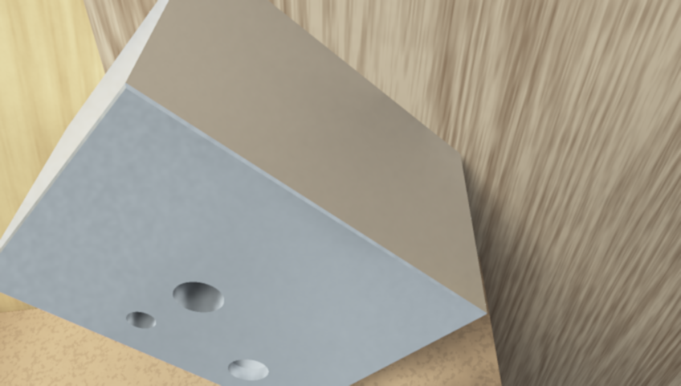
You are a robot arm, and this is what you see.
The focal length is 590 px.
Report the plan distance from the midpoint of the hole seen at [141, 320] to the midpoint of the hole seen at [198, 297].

Approx. 18 mm.

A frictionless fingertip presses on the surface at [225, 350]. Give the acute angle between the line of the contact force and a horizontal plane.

Approx. 90°.

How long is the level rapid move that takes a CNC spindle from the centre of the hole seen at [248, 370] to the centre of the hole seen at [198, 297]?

Approx. 33 mm.

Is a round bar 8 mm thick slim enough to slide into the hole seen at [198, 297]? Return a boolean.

True

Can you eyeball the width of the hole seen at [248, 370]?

Approx. 11 mm.

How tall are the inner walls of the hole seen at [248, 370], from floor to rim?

Approx. 3 mm.

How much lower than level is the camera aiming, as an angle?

Approx. 46°.

